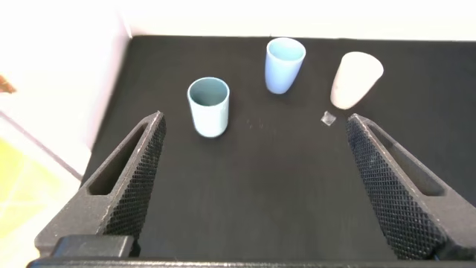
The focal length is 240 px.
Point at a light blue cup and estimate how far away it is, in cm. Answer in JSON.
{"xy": [285, 49], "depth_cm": 51.1}
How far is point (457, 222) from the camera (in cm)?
6.7
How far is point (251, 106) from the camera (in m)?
0.53
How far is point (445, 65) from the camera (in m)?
0.62
